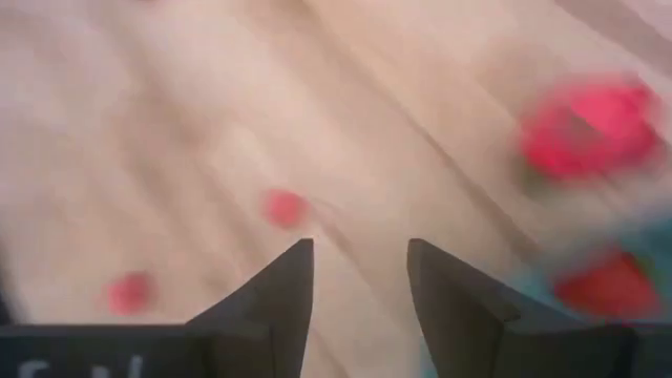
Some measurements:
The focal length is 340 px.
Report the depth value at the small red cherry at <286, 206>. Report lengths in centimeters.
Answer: 24.1 cm
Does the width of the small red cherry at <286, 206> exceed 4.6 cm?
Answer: No
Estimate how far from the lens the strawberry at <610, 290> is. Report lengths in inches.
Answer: 7.5 in
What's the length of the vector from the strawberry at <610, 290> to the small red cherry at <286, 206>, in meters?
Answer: 0.203 m
